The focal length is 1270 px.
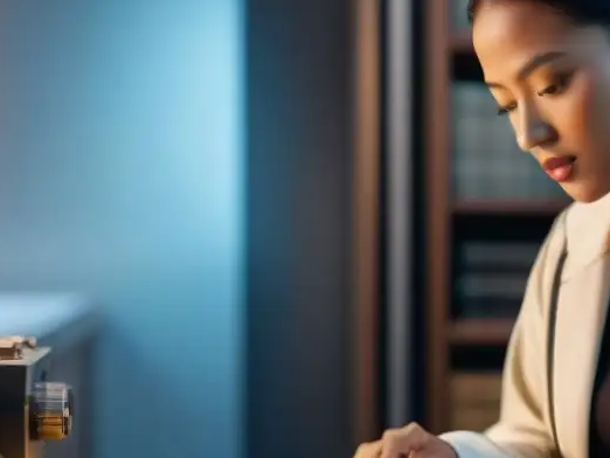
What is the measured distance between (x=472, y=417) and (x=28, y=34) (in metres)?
1.48

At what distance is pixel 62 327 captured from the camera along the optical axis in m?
2.81

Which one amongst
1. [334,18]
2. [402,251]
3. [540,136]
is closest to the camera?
[540,136]

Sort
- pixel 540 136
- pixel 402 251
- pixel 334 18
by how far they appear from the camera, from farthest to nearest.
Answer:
pixel 334 18 > pixel 402 251 > pixel 540 136

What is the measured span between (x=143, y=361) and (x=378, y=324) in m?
0.84

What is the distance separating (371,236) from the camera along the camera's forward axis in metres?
2.80

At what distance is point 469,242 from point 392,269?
0.26 meters

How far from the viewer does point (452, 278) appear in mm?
2881

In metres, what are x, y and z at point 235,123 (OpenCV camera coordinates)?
(-0.18, -0.27, 3.28)

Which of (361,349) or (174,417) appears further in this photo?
(174,417)

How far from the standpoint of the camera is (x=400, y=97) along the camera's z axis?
8.98ft

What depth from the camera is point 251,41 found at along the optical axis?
10.7 feet

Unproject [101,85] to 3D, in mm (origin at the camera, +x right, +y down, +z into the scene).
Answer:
(-520, -365, 3284)

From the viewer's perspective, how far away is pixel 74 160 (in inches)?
129

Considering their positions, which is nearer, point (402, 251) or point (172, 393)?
point (402, 251)

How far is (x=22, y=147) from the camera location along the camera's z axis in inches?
129

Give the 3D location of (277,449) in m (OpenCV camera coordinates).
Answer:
(-0.07, 0.58, 3.32)

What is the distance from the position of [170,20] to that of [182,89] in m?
0.18

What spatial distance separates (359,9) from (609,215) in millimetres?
1773

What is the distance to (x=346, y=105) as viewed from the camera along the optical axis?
3262 mm

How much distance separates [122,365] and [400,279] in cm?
94

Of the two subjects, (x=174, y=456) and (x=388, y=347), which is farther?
(x=174, y=456)

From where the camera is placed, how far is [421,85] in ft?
9.16
